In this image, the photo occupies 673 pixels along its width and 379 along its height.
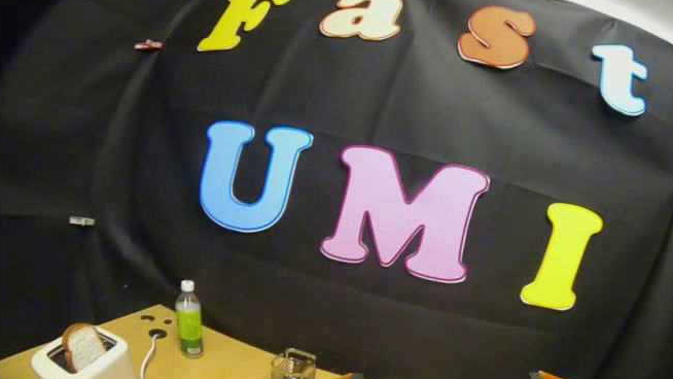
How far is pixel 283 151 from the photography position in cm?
85.8

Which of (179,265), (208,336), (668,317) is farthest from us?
(179,265)

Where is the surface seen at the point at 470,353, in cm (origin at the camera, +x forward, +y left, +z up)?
(67.1, -30.1, -45.3)

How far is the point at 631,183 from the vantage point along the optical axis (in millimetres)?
607

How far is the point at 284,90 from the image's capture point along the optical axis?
2.892 feet

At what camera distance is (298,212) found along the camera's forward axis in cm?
82.8

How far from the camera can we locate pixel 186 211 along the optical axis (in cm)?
93.8

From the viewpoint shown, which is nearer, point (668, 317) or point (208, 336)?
point (668, 317)

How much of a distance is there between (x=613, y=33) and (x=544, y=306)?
952 mm

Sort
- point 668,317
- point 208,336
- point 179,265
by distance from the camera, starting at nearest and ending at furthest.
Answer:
point 668,317
point 208,336
point 179,265

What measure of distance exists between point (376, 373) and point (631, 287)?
0.727m

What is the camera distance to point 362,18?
85.5 cm

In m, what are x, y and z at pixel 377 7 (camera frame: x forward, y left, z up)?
(0.848, -0.059, 0.606)

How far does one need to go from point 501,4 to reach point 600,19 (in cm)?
31.8

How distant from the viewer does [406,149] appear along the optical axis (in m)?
0.767

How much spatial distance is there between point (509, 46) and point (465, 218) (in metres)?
0.536

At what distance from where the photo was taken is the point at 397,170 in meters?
0.767

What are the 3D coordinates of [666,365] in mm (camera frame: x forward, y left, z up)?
(420, -796, -499)

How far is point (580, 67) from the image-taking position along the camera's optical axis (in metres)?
0.673

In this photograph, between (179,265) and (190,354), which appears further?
(179,265)

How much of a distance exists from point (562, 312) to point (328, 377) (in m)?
0.607

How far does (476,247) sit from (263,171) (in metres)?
0.570

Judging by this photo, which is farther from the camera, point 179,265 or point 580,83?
point 179,265
